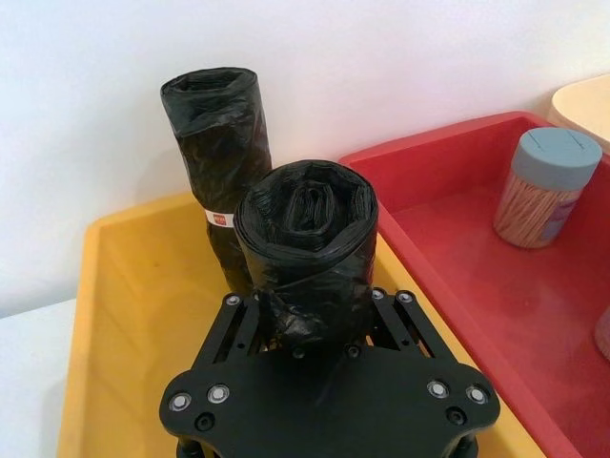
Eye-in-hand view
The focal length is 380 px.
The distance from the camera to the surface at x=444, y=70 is 289 mm.
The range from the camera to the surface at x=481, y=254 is 299 mm.
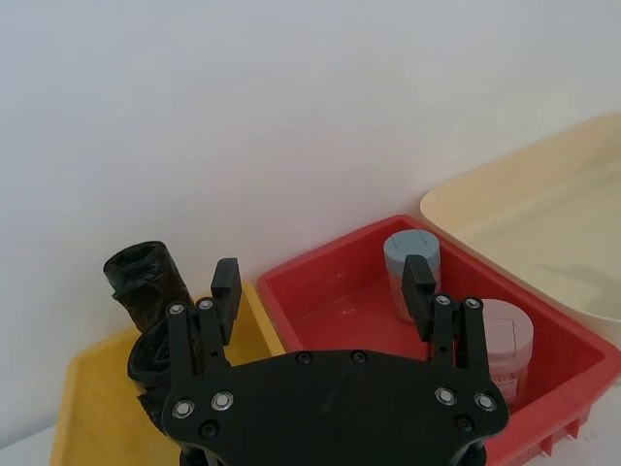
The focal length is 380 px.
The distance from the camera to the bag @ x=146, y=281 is 274 mm.
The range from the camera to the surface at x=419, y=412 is 97 mm.
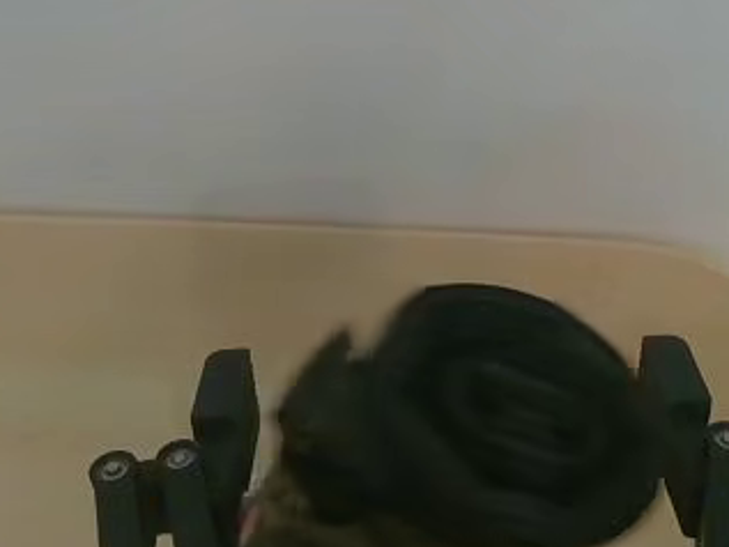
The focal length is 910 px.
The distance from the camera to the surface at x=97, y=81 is 231 mm.
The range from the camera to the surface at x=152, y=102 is 236 mm.
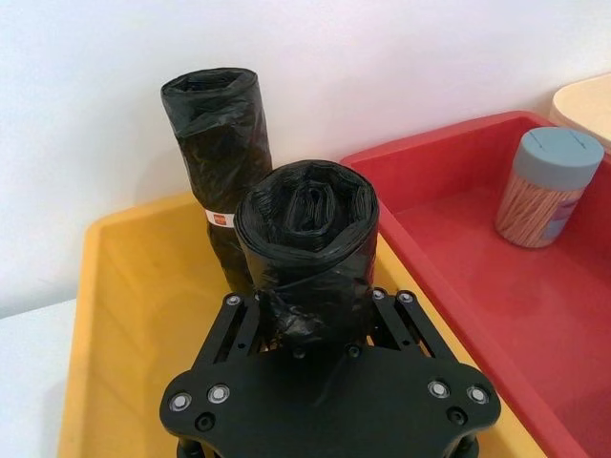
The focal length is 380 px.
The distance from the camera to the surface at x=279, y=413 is 98 mm.
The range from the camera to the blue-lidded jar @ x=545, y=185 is 256 mm.
